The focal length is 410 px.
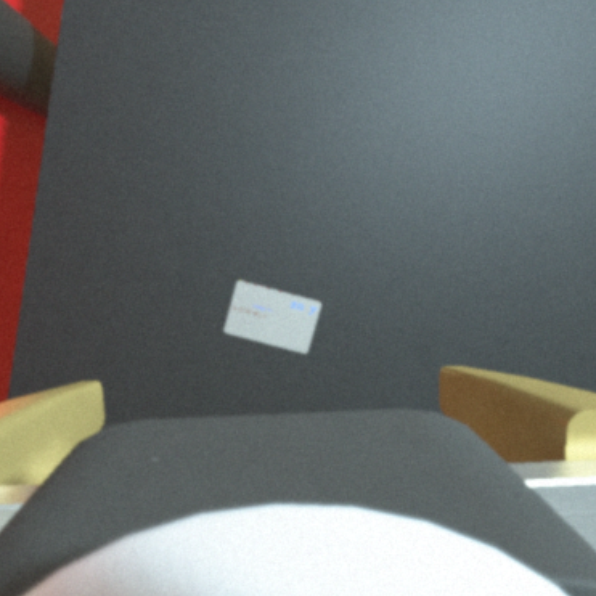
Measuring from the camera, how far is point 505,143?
0.402 metres

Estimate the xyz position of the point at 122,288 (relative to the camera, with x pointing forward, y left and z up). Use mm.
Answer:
(392, 172, 10)

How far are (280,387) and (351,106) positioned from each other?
28.2 centimetres

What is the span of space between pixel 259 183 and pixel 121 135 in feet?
0.447

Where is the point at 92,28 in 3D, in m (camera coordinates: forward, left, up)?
(0.348, 0.187, 0.245)

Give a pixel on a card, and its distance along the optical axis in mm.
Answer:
(272,317), 410 mm

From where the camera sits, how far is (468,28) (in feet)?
1.246

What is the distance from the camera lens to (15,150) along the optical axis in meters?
0.511

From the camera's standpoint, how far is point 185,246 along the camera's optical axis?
15.38 inches

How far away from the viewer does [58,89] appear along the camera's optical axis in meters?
0.354

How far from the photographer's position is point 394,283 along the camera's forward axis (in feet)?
1.367

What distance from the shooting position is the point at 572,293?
0.436 meters

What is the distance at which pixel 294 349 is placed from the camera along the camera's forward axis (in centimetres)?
41.8
